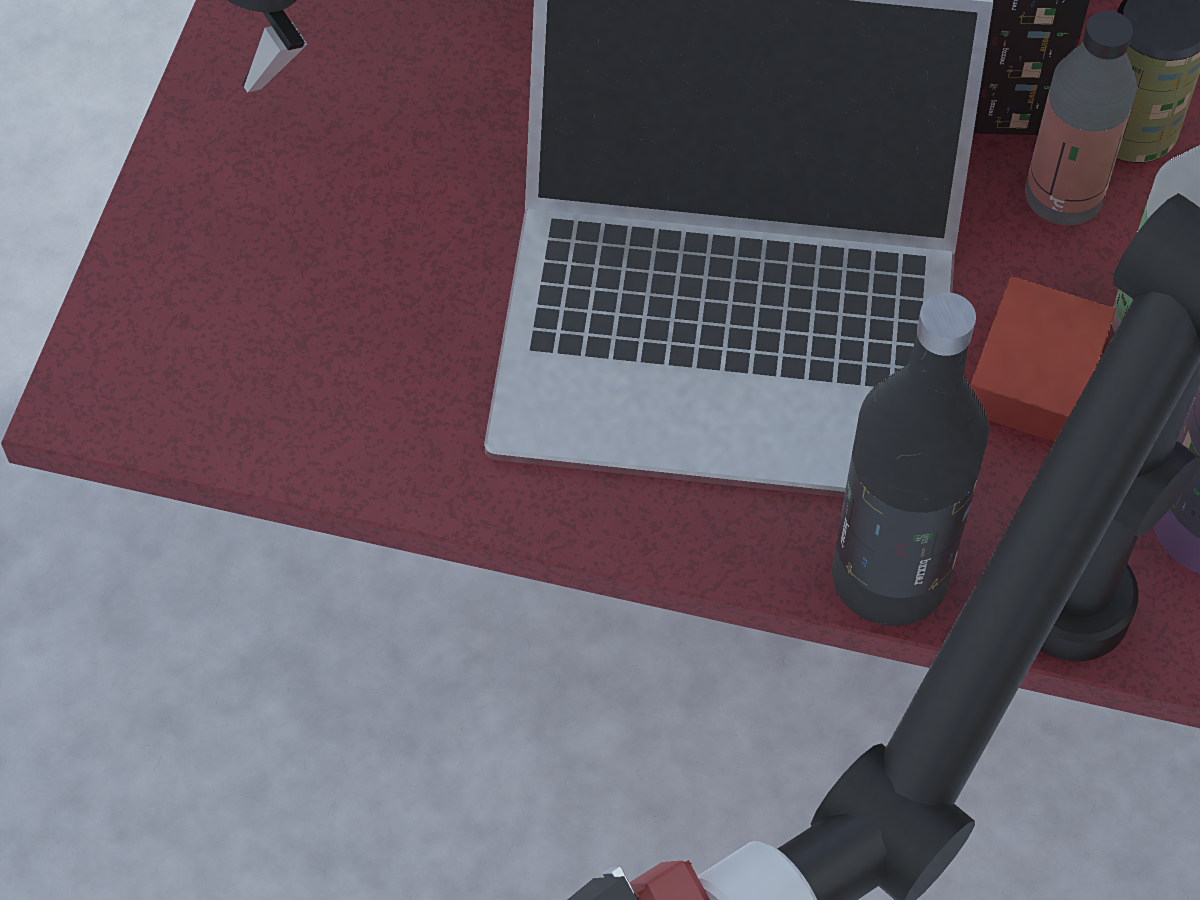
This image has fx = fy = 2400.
Operator: Can you measure the can at pixel (1160, 74) to the laptop at pixel (730, 229)?
Robot: The can at pixel (1160, 74) and the laptop at pixel (730, 229) sit about 0.31m from each other.
Operator: Based on this photo, what's the distance between the bottle at pixel (912, 475) and the surface at (1046, 706)?
Robot: A straight line from the bottle at pixel (912, 475) to the surface at (1046, 706) would be 1.14m long.
Operator: Which object, the can at pixel (1160, 74) or the bottle at pixel (912, 475), has more distance to the camera?
Robot: Comparing the can at pixel (1160, 74) with the bottle at pixel (912, 475), the object at greater depth is the can.
Operator: what is distance of the box at pixel (1039, 357) to the camera
Robot: The distance from the camera to the box at pixel (1039, 357) is 1.60m.
Operator: What distance is the laptop at pixel (730, 229) from the camera at?
Robot: The camera is separated from the laptop at pixel (730, 229) by 1.68m.
Operator: The surface at (523, 231) nearer to the lens than the surface at (1046, 706)? True or false?
Robot: True.
Operator: The surface at (628, 29) or the surface at (422, 631), farther from camera?
Robot: As for the surface at (628, 29) and the surface at (422, 631), the farther away is the surface at (422, 631).
